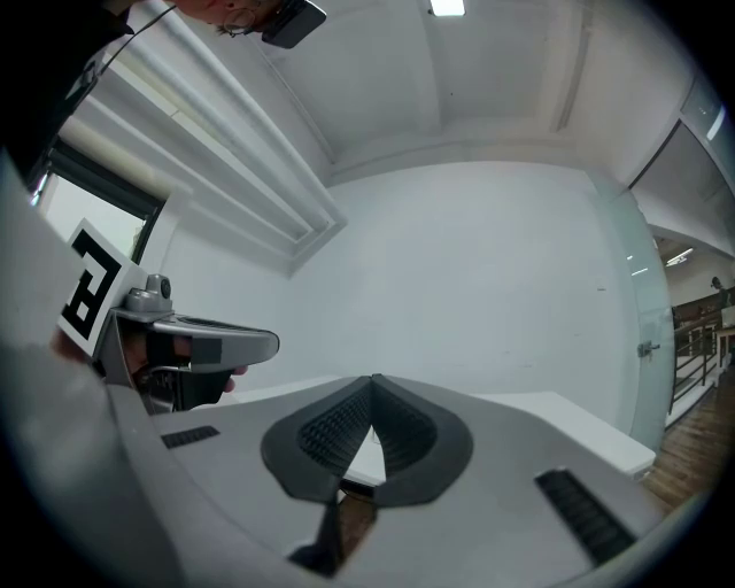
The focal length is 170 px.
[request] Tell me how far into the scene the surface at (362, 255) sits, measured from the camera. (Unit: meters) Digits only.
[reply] 1.18
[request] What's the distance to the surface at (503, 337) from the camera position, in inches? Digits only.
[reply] 31
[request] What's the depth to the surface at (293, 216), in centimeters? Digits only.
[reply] 122
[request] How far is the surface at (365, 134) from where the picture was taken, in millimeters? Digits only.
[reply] 1528
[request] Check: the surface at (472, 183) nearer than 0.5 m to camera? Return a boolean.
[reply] false
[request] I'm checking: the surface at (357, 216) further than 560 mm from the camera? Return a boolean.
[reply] true
